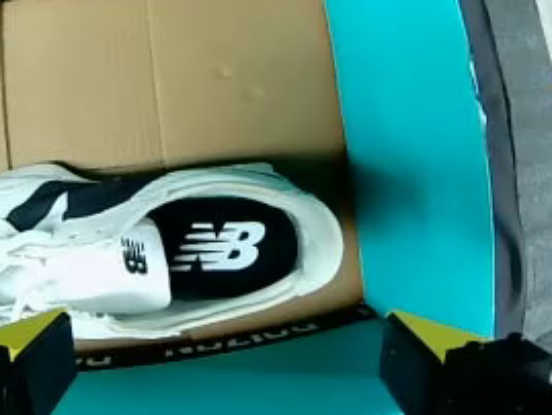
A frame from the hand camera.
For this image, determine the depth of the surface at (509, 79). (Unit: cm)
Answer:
Roughly 39.5 centimeters from the viewpoint.
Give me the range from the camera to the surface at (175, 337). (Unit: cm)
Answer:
Close to 30.1 centimeters.
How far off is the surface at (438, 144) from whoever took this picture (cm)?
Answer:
Estimated at 22.3 centimeters.
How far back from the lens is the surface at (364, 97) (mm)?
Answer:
About 293 millimeters from the camera.
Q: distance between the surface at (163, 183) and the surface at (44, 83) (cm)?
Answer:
Best guess: 14.3 centimeters.
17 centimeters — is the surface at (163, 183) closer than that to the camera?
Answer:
No
